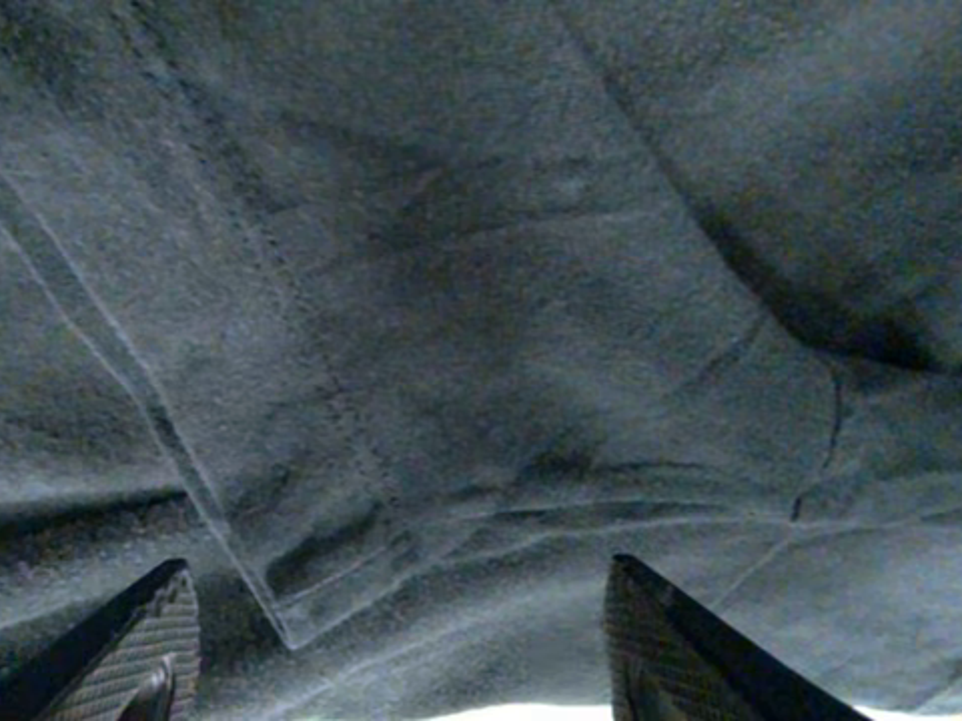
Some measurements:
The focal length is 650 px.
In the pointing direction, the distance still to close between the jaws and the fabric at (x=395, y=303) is 3.3 centimeters.
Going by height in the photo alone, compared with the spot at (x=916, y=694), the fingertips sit higher.
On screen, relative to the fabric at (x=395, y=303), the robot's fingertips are lower.
